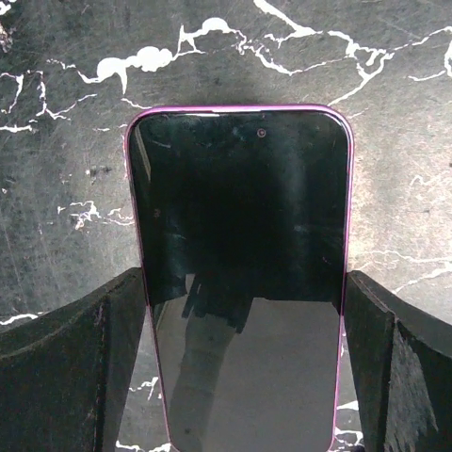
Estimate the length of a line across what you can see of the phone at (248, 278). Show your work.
Real size ≈ 6.9 cm
Opposite edges: (144, 278), (344, 278)
Apparent size = 344 - 144 = 200 px
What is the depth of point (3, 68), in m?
0.15
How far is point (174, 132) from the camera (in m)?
0.12
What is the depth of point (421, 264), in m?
0.17
